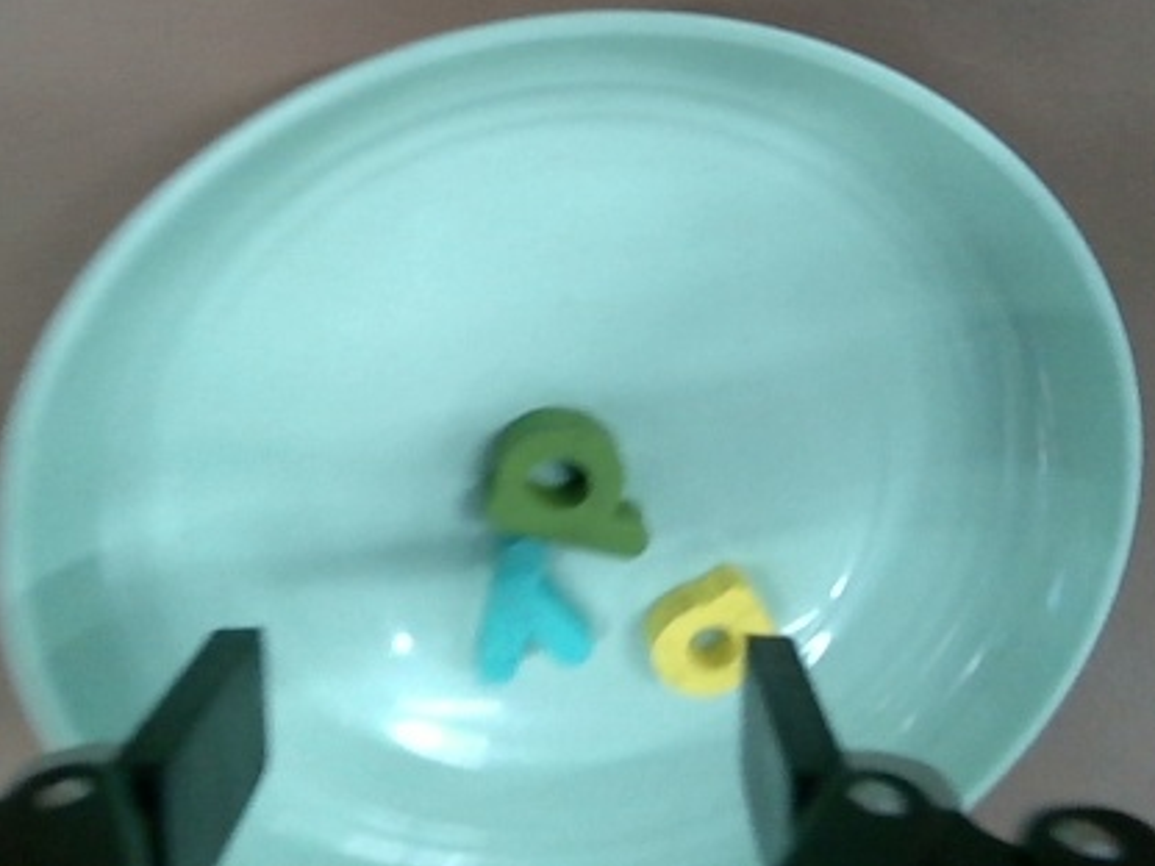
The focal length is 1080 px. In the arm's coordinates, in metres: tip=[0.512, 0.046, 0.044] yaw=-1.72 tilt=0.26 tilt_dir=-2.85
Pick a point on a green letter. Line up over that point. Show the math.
Green letter: at (562, 481)
Going straight down, the gripper lands at: (496, 534)
Offset right in the picture ≈ 0.013 m
Offset up in the picture ≈ 0.008 m
Picture right, in the arm's axes = (cos(yaw), sin(yaw)) = (cos(-1.72), sin(-1.72)) = (-0.149, -0.989)
Picture up, in the arm's axes = (-sin(yaw), cos(yaw)) = (0.989, -0.149)
Move = offset right × picture right + offset up × picture up = 0.013 × (-0.149, -0.989) + 0.008 × (0.989, -0.149) = (0.006, -0.014) m
Target = tip + move = (0.512, 0.046) + (0.006, -0.014) = (0.518, 0.032) m
Distance to move = √(0.006² + (-0.014)²) = 0.015 m
Lined up before the move (within 0.02 m)? 0.015 < 0.02, so yes
